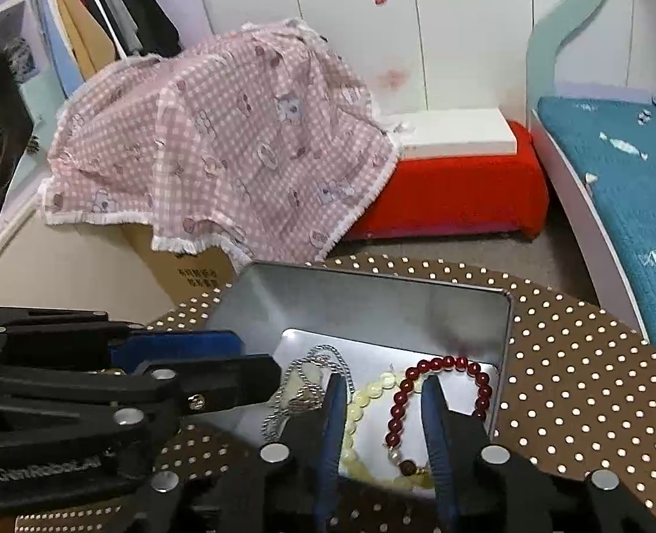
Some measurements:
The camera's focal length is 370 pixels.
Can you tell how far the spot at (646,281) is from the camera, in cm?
The distance between the lens and the spot at (646,281) is 47 cm.

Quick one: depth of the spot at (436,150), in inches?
The estimated depth of the spot at (436,150) from the camera is 41 in.

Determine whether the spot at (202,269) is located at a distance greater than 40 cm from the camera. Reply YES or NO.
YES

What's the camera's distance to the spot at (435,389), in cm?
From where the picture was taken, the spot at (435,389) is about 10 cm away.

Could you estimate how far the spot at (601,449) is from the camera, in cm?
The distance from the camera to the spot at (601,449) is 13 cm.

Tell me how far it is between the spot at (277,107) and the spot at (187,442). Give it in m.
distance from the spot at (277,107) to the spot at (187,442) is roughly 0.89 m

